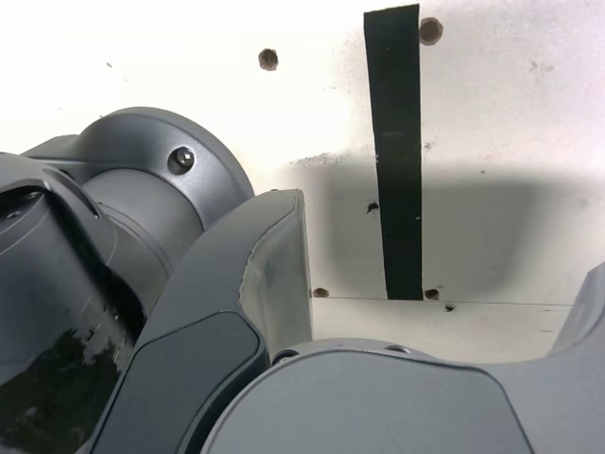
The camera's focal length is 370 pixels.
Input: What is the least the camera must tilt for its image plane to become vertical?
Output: 53°.
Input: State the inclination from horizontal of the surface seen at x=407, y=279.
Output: 0°.
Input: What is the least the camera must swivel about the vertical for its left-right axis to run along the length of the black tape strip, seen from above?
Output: 79°.
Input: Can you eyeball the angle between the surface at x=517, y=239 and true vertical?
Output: 90°.
